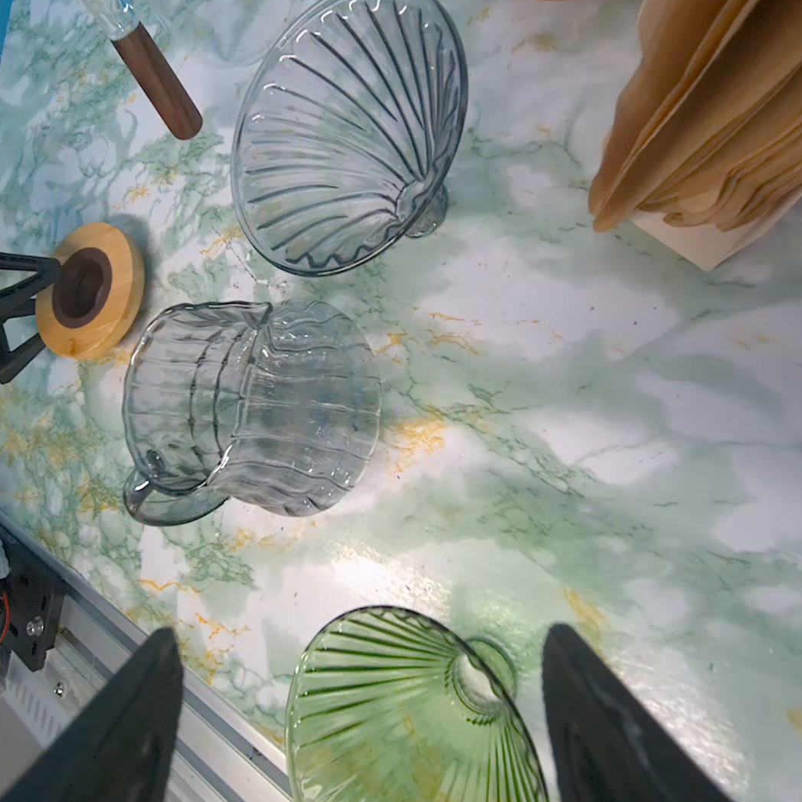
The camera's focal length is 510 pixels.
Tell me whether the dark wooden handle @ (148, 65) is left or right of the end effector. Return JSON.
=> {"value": "left"}
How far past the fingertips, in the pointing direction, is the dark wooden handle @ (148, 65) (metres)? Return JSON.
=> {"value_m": 0.275}
